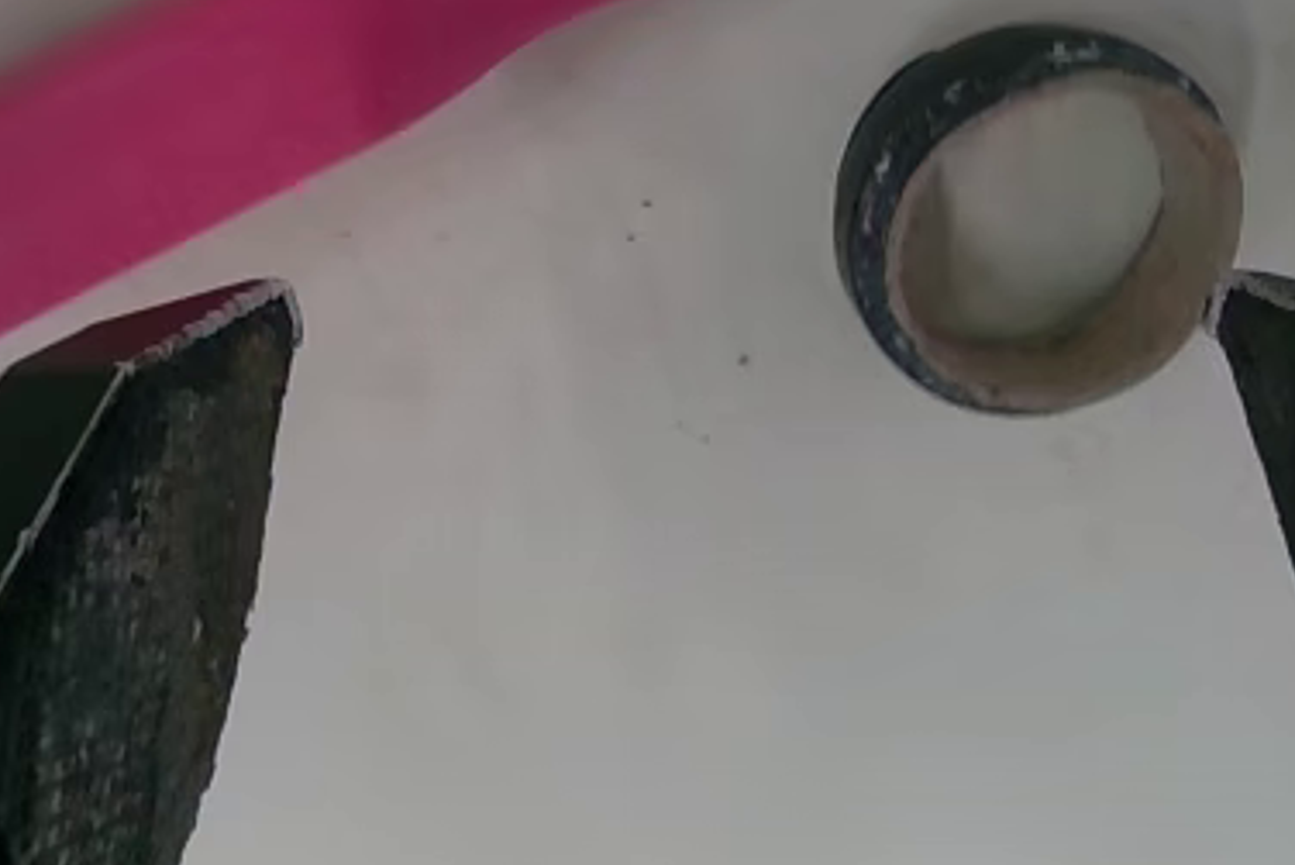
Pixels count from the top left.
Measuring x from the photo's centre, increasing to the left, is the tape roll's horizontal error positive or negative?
negative
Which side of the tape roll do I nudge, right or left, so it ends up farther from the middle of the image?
left
